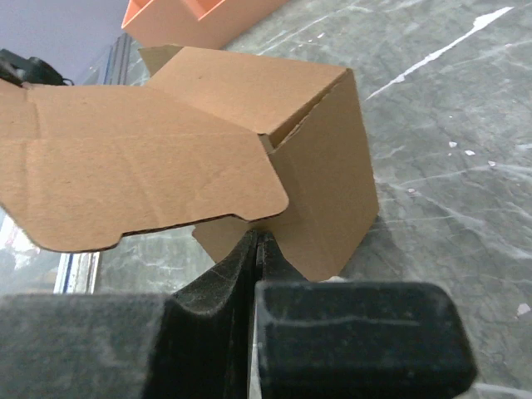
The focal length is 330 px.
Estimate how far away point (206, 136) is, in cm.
11.2
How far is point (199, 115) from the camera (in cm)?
15.5
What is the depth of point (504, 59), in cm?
19.2
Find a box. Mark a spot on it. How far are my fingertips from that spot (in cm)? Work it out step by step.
Where the fingertips would meet: pixel (265, 234), depth ≈ 14.9 cm
Box: pixel (208, 24), depth ≈ 37.8 cm
Forward = object depth − fingertip depth = 37.8 − 14.9 = 22.9 cm
Right of the fingertips ≈ -7.2 cm
Down from the fingertips ≈ -21.8 cm
Straight-line distance = √(forward² + right² + down²) = √(22.9² + (-7.2)² + (-21.8)²) = 32.4 cm
